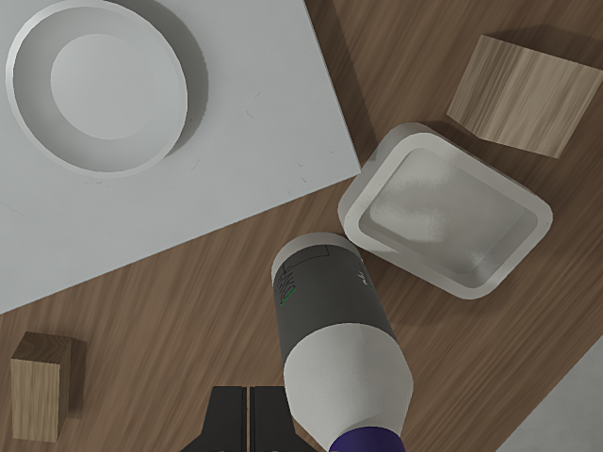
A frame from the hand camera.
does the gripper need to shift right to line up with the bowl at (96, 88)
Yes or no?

no

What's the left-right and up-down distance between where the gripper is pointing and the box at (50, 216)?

4.0 in to the left, 0.1 in up

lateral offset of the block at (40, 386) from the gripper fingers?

5.2 in to the left

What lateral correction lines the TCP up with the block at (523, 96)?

4.8 in to the right

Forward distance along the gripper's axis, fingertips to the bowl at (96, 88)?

4.7 in

